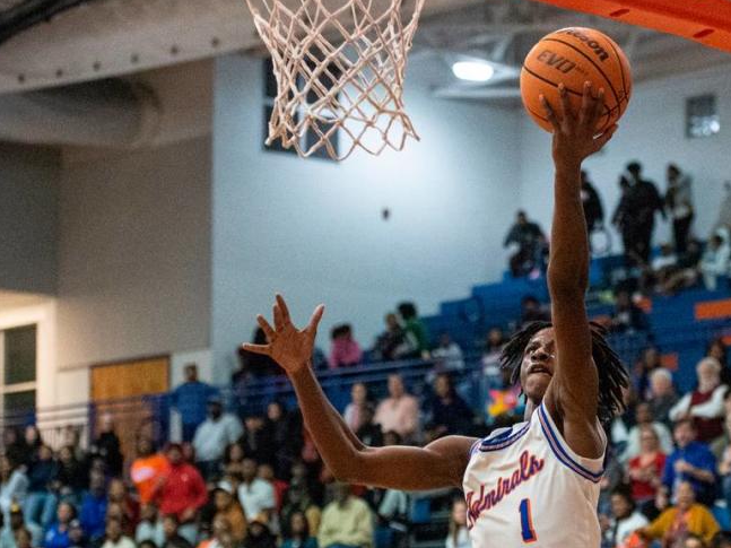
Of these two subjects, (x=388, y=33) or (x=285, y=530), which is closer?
(x=388, y=33)

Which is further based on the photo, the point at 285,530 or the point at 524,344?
the point at 285,530

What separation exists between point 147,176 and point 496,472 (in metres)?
17.4

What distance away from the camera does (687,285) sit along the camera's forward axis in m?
19.0

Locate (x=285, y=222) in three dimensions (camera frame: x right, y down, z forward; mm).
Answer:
(-1002, -650, 21252)

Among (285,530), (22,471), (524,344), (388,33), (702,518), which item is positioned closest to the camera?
(524,344)

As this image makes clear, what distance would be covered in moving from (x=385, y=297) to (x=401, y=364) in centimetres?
478

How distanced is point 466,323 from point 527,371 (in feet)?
52.7

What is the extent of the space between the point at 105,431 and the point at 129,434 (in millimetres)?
1262

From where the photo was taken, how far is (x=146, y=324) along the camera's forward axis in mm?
21330

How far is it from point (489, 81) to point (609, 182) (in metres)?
2.14

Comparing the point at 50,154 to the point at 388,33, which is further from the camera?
the point at 50,154

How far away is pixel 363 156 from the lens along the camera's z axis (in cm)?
2146

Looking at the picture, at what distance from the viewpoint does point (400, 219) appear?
73.6 ft

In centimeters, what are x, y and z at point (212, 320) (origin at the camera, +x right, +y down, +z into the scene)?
(-183, 56, 2043)

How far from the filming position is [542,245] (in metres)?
21.4

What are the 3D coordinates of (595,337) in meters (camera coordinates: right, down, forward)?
(0.65, 0.18, 4.79)

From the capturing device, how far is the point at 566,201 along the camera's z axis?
13.4 ft

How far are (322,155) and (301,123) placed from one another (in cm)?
1507

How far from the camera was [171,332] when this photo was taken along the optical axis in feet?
68.8

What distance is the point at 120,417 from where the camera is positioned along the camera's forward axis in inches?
801

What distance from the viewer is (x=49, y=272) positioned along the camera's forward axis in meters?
22.5

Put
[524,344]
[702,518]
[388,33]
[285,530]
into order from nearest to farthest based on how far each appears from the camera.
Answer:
[524,344] → [388,33] → [702,518] → [285,530]
